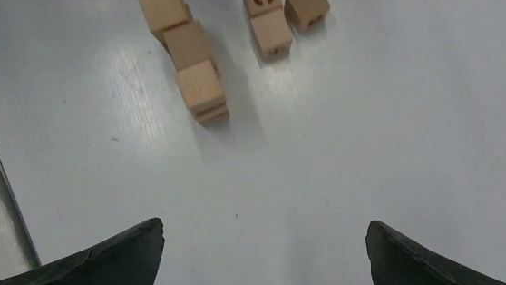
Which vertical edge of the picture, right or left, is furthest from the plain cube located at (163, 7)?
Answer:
right
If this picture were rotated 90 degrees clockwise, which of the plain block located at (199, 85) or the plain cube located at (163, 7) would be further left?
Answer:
the plain block
